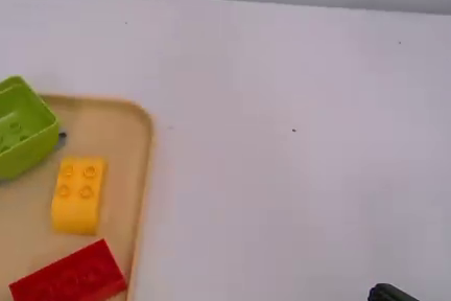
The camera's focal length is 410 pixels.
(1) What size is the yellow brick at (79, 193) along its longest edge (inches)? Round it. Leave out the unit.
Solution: 2
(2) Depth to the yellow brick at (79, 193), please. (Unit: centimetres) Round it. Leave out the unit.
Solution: 29
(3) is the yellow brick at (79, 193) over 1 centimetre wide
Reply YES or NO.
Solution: YES.
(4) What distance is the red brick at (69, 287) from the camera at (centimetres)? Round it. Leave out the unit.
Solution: 25
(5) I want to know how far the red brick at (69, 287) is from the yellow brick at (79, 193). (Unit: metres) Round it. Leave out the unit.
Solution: 0.07
